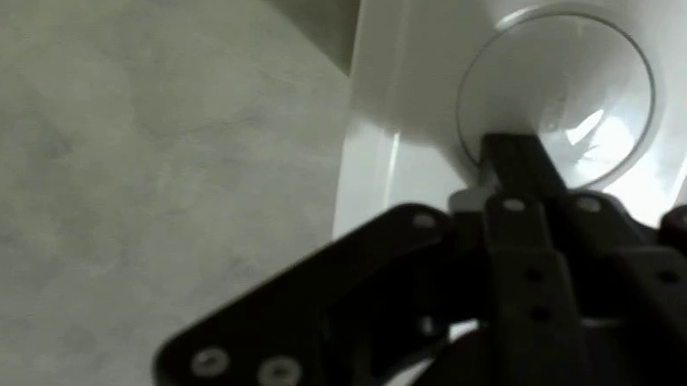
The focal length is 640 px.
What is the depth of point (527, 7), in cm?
15.7
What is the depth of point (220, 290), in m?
0.384
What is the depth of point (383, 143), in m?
0.169
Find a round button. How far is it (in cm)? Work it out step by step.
Location: (558, 83)
Edges: (469, 70), (649, 122)
Apparent span = √((649 - 469)² + (122 - 70)²) = 187 px
Actual span ≈ 5.0 cm
Distance from the camera = focal length · actual span / apparent span = 640 · 5.0 / 187 = 17.1 cm
